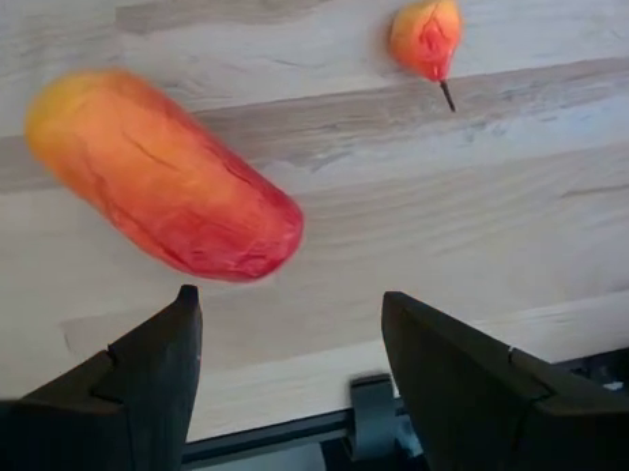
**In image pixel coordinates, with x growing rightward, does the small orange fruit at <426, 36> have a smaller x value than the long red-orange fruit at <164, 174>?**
No

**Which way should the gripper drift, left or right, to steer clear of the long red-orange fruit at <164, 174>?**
Right

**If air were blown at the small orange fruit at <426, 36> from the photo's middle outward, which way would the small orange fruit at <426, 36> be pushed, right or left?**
Right

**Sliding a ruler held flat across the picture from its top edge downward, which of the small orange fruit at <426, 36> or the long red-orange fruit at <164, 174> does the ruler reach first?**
The small orange fruit

